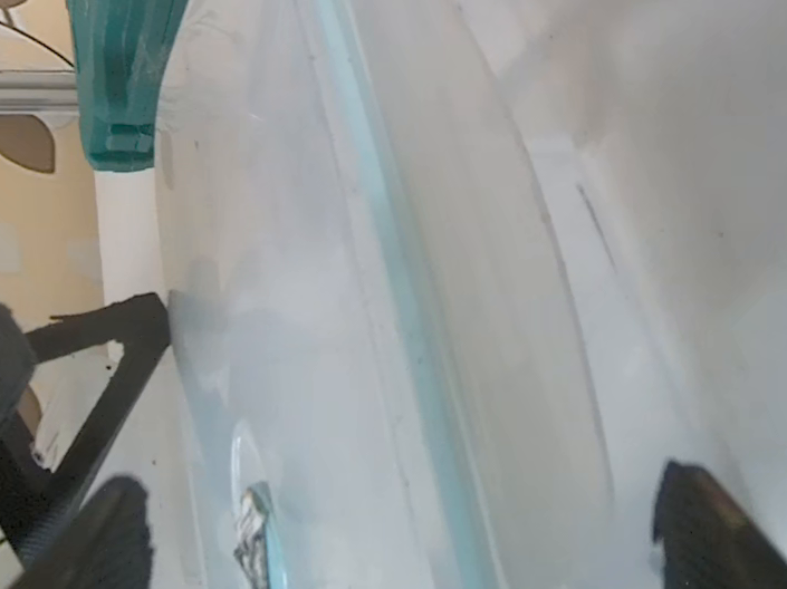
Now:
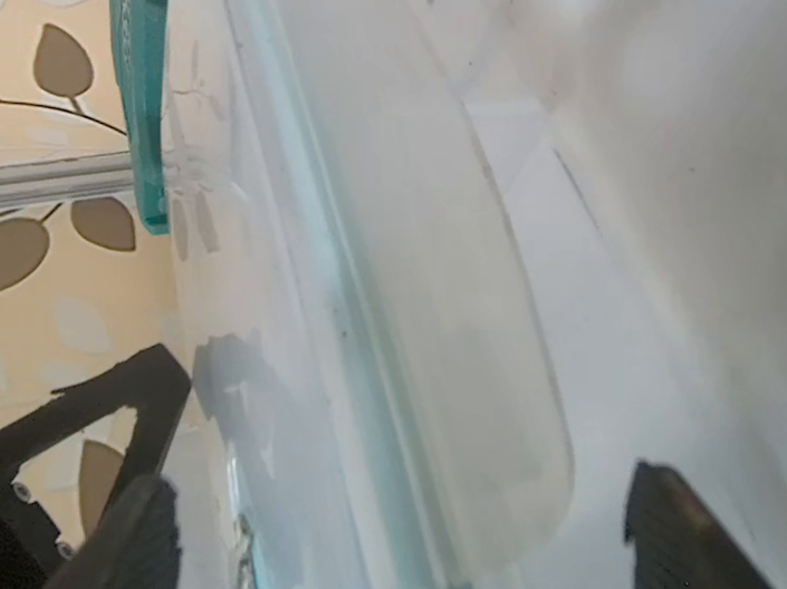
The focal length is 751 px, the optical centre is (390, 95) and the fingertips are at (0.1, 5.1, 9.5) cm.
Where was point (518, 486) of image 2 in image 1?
[567, 508]
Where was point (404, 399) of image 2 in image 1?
[480, 433]
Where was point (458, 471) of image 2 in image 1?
[516, 495]
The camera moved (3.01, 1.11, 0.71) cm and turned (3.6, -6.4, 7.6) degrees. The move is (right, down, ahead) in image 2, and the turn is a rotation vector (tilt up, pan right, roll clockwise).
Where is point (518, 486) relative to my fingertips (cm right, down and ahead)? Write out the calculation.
Same point in image 1: (567, 508)
Lens distortion: small
Corrected for the turn = (567, 508) rotated by (-3.6, 6.4, -7.6) degrees = (728, 554)
Disparity in x = 728 - 518 = 210 px
Pixels from centre = 728 - 390 = 338 px
Depth = (focal length * move right - pixels from centre * move ahead) / disparity = (751 * 3.01 - 338 * 0.71) / 210 = (2260.51 - 239.98) / 210 = 2020.53 / 210 = 9.6 cm
Right of the camera: about 1.6 cm
Down from the camera: about 4.7 cm
From the fingertips = (right, down, depth) - fingertips = (1.6, 4.7, 9.6) - (0.1, 5.1, 9.5) = (1.5, -0.4, 0.1) cm
Between the fingers? yes
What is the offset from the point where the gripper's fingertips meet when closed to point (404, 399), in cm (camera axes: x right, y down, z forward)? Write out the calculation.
Same point in image 1: (480, 433)
Lens distortion: small
Corrected for the turn = (480, 433) rotated by (-3.6, 6.4, -7.6) degrees = (621, 479)
Disparity in x = 621 - 404 = 217 px
Pixels from centre = 621 - 390 = 231 px
Depth = (focal length * move right - pixels from centre * move ahead) / disparity = (751 * 3.01 - 231 * 0.71) / 217 = (2260.51 - 164.01) / 217 = 2096.5 / 217 = 9.7 cm
Right of the camera: about 0.2 cm
Down from the camera: about 3.7 cm
From the fingertips = (right, down, depth) - fingertips = (0.2, 3.7, 9.7) - (0.1, 5.1, 9.5) = (0.1, -1.4, 0.2) cm
Between the fingers? maybe
